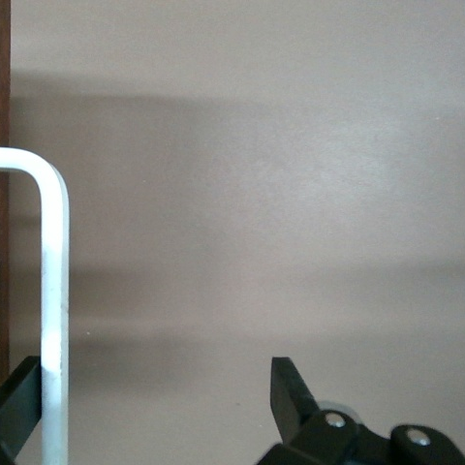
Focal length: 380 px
Operator question: how far should I jog the arm left/right and up/down to center on the handle seen at <52, 291>? Left by 37 millimetres / up by 45 millimetres.
